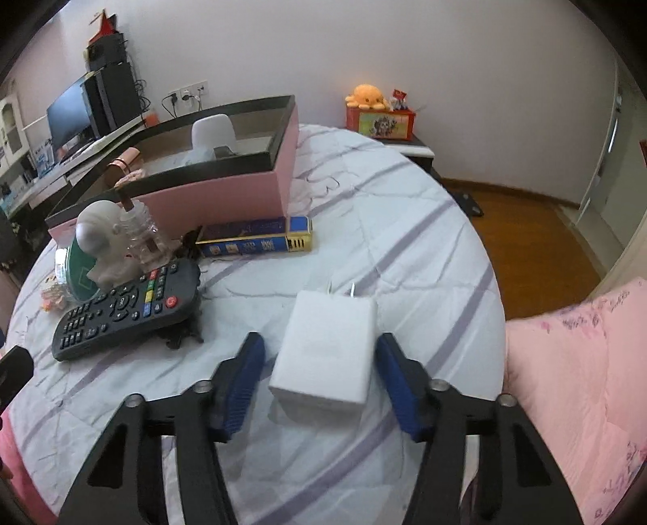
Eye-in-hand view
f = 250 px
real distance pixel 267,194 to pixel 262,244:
3.5 centimetres
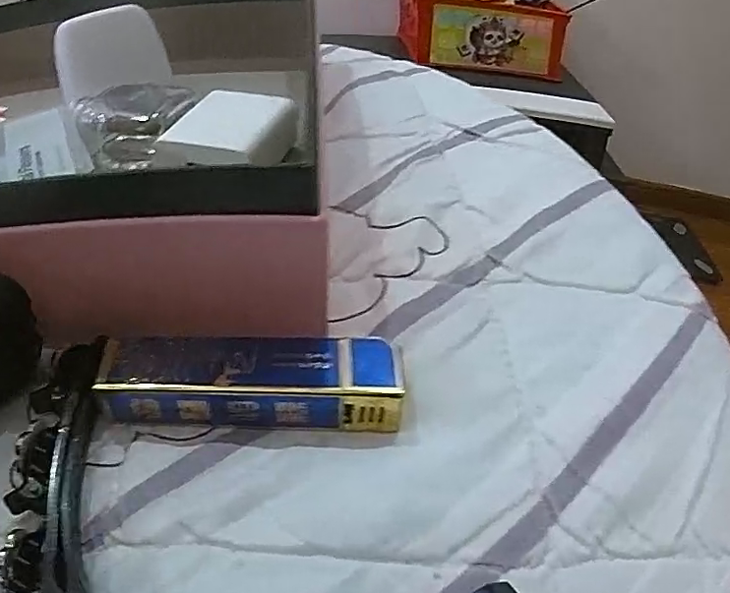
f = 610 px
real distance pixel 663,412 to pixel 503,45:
116.0 centimetres
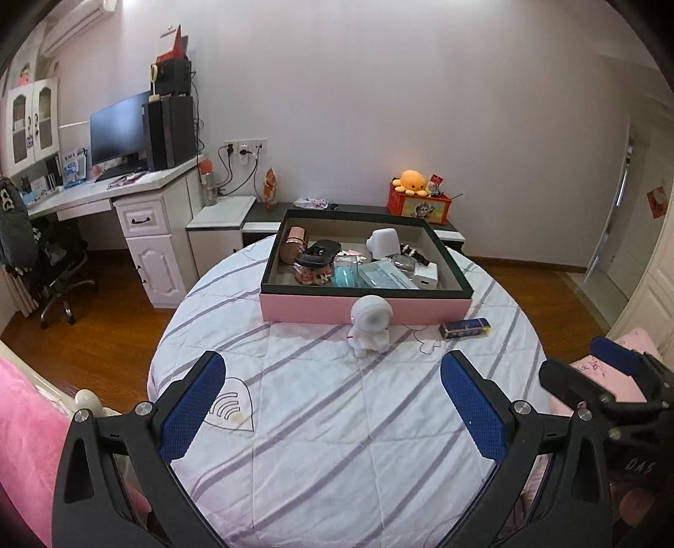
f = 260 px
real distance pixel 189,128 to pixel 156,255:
69.0 centimetres
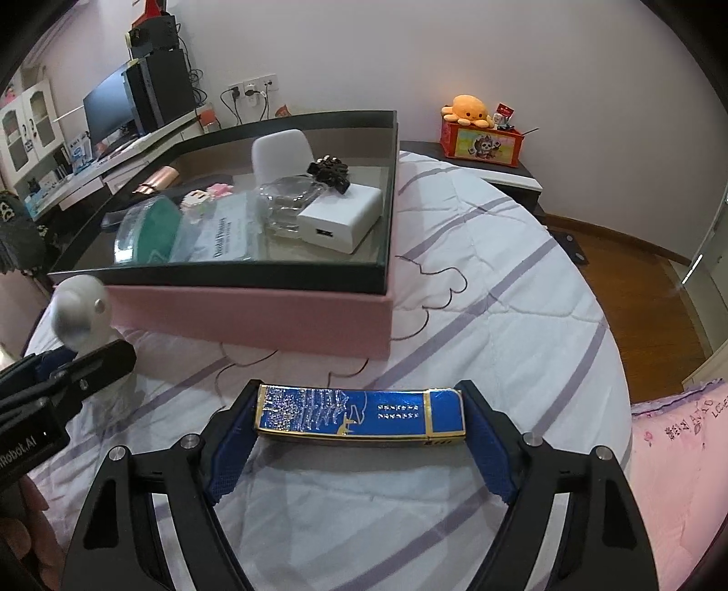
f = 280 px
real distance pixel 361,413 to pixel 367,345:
3.3 centimetres
